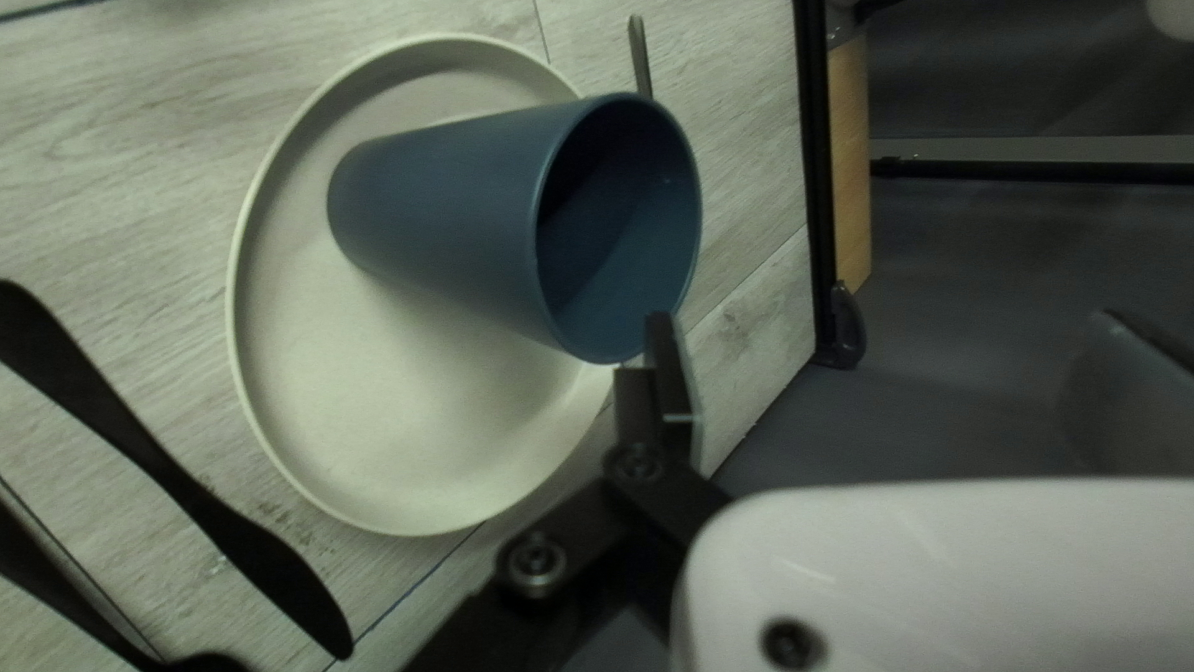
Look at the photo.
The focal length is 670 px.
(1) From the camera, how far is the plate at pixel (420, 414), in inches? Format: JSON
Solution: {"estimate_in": 14.0}
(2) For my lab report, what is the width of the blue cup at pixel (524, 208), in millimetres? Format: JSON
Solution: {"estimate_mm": 79}
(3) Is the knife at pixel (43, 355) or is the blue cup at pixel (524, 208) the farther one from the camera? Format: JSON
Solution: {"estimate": "knife"}
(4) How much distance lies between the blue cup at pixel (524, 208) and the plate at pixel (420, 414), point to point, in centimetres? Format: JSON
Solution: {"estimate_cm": 19.2}
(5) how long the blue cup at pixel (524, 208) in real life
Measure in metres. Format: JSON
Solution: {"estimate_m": 0.149}
